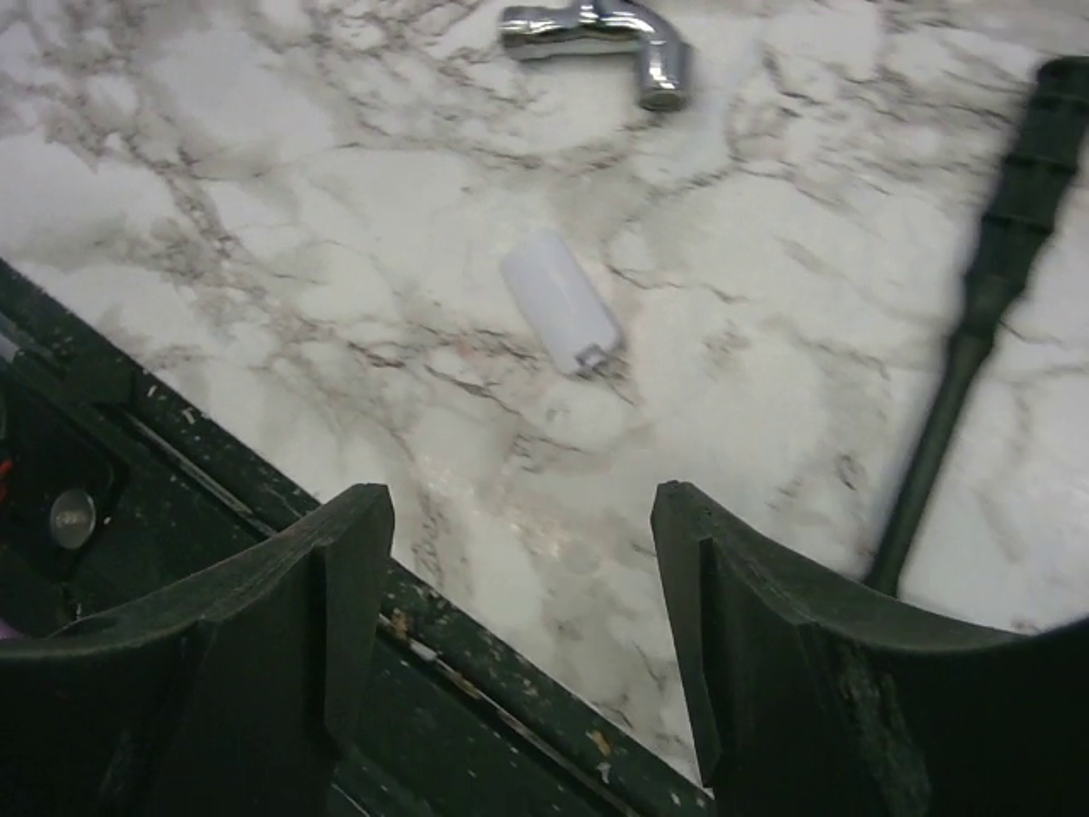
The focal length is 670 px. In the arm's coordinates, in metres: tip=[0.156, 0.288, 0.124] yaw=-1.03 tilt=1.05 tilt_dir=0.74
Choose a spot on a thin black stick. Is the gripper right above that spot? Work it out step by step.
Thin black stick: at (987, 308)
Going straight down, the gripper lands at: (627, 502)
Gap right in the picture ≈ 0.120 m
Gap up in the picture ≈ 0.058 m
Picture right, in the arm's axes = (cos(yaw), sin(yaw)) = (cos(-1.03), sin(-1.03)) = (0.515, -0.857)
Picture up, in the arm's axes = (-sin(yaw), cos(yaw)) = (0.857, 0.515)
Move = gap right × picture right + gap up × picture up = 0.120 × (0.515, -0.857) + 0.058 × (0.857, 0.515) = (0.112, -0.073) m
Goal = tip + move = (0.156, 0.288) + (0.112, -0.073) = (0.268, 0.215) m
Length of the move = √(0.112² + (-0.073)²) = 0.134 m
Lined up (within 0.02 m)? 0.134 ≥ 0.02, so no
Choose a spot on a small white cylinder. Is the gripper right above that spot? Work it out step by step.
Small white cylinder: at (558, 303)
Going straight down, the gripper lands at: (627, 502)
Gap right in the picture ≈ -0.024 m
Gap up in the picture ≈ 0.077 m
Picture right, in the arm's axes = (cos(yaw), sin(yaw)) = (cos(-1.03), sin(-1.03)) = (0.515, -0.857)
Picture up, in the arm's axes = (-sin(yaw), cos(yaw)) = (0.857, 0.515)
Move = gap right × picture right + gap up × picture up = -0.024 × (0.515, -0.857) + 0.077 × (0.857, 0.515) = (0.054, 0.060) m
Goal = tip + move = (0.156, 0.288) + (0.054, 0.060) = (0.210, 0.348) m
Length of the move = √(0.054² + 0.060²) = 0.081 m
Lined up (within 0.02 m)? 0.081 ≥ 0.02, so no
